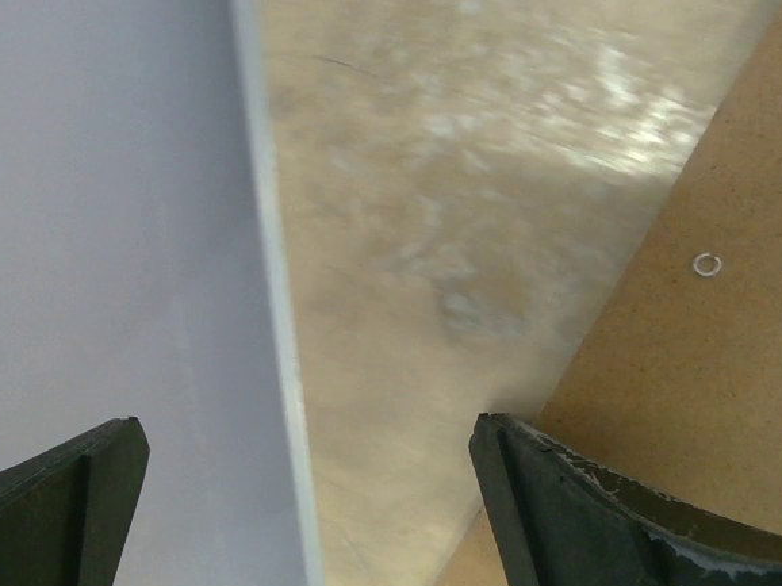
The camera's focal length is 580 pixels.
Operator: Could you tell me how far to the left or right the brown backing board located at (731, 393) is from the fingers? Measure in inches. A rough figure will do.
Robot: Right by 3 inches.
